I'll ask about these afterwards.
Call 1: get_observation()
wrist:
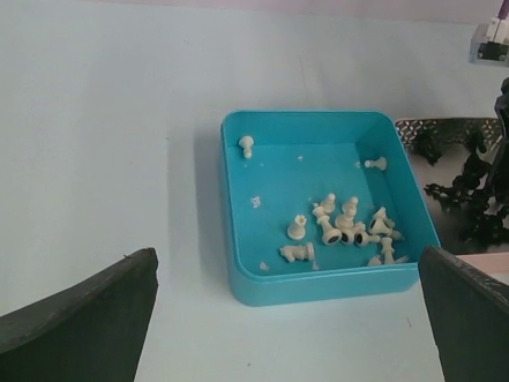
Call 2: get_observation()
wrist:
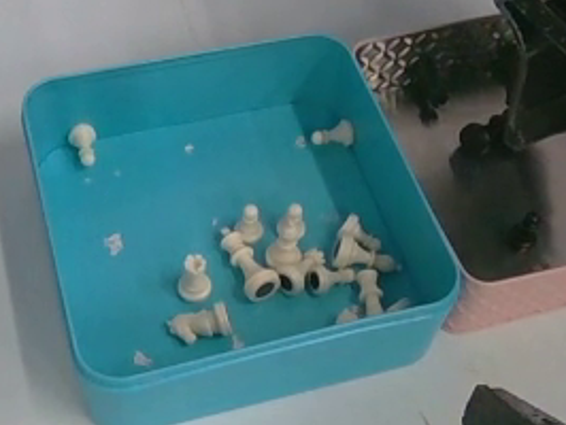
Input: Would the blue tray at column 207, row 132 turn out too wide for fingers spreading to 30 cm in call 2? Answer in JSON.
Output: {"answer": false}
